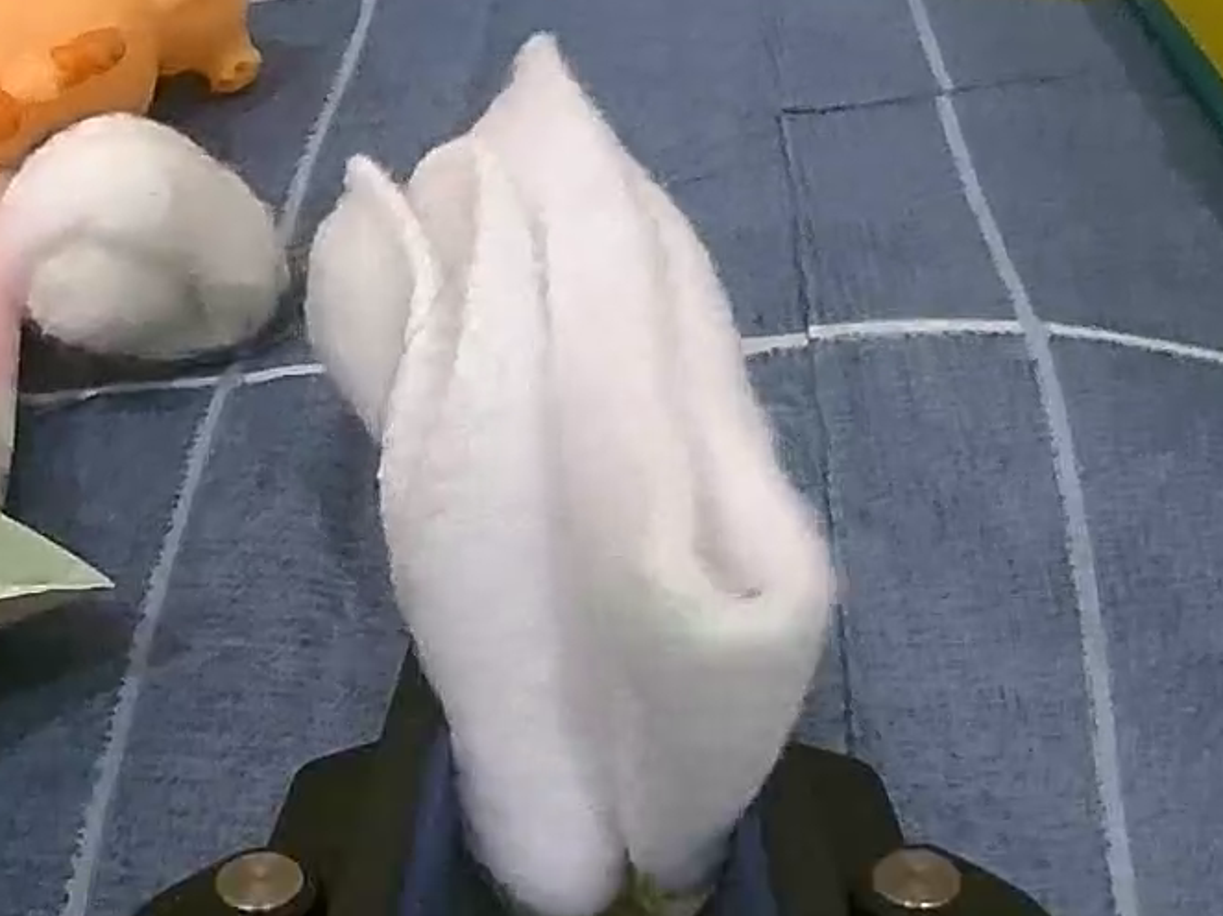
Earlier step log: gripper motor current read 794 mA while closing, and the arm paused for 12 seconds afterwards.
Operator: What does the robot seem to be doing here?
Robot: Picking up or moving a cloth
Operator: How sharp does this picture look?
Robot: It is fairly soft and a little blurry, though the main shapes are easy to make out.
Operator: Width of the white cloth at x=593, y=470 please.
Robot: Probably around 0.033 m.
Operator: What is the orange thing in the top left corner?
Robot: It looks like a rounded orange figure, perhaps a toy animal, but only part of it is in view.
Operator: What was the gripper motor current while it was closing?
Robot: The gripper motor current was 794 mA.
